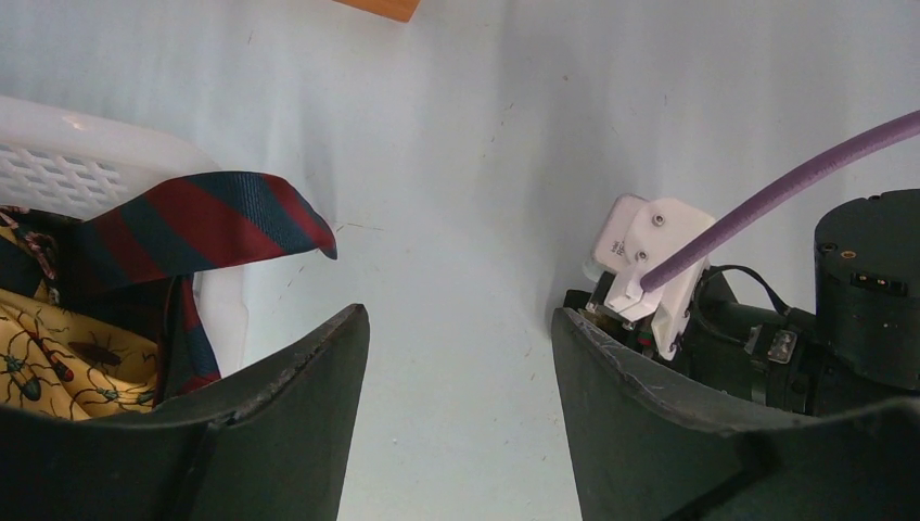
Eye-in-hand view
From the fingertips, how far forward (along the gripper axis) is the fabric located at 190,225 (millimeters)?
Around 42 millimeters.
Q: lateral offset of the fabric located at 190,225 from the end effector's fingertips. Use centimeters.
Left 10.2 centimeters.
